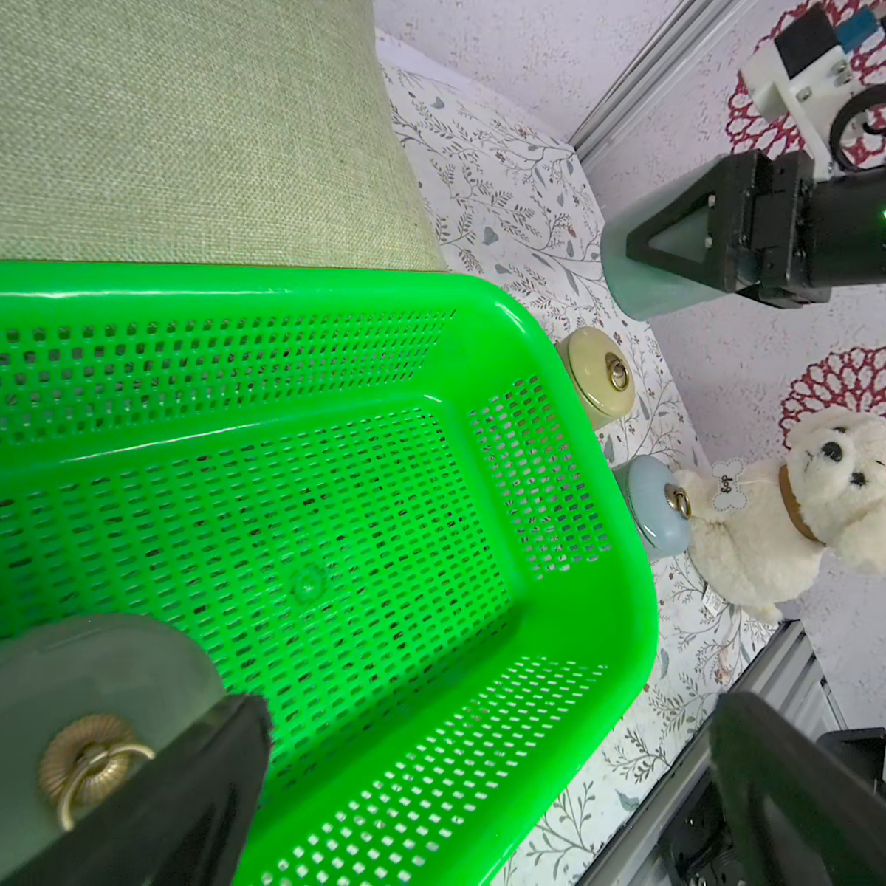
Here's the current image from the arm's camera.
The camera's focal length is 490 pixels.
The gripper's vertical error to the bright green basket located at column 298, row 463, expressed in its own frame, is 0.064 m down.
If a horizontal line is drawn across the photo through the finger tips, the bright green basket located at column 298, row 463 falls above it.
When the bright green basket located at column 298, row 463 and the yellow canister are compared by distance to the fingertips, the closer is the bright green basket.
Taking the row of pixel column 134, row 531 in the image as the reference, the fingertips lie below it.
